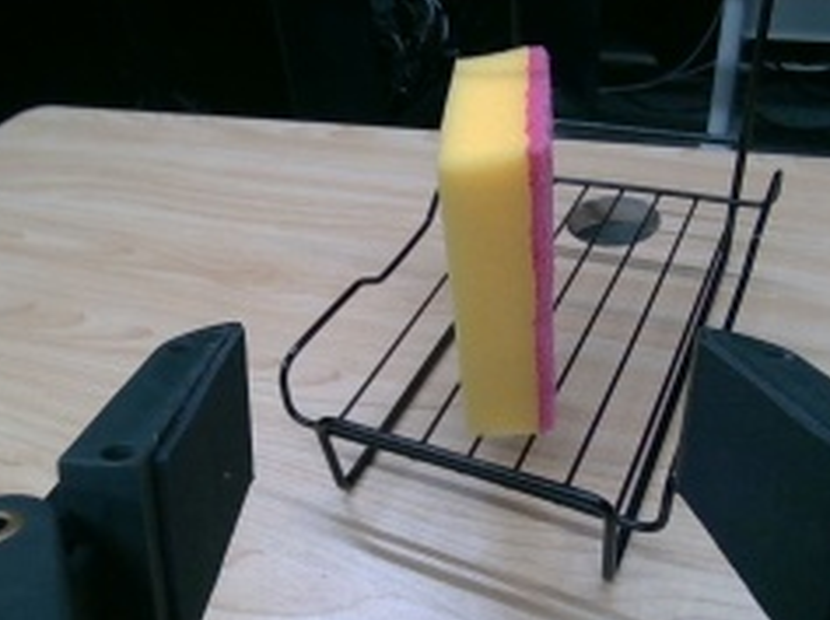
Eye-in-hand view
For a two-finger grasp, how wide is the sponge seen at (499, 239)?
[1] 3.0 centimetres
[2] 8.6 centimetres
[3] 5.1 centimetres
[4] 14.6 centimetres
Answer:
1
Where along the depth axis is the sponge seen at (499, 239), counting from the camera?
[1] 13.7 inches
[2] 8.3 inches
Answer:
2
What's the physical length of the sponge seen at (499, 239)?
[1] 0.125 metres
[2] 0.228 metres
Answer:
1
